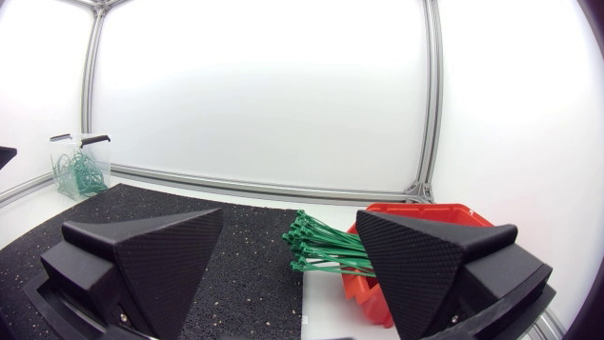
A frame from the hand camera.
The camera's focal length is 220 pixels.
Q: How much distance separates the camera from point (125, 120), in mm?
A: It's roughly 603 mm from the lens.
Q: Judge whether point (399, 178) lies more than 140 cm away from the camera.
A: No.
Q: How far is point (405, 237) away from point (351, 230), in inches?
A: Just about 10.5 in.
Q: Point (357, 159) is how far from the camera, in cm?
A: Around 62.8 cm.
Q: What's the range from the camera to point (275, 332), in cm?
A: I'd say 19.7 cm.
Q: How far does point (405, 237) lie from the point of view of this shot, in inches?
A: 2.5 in.
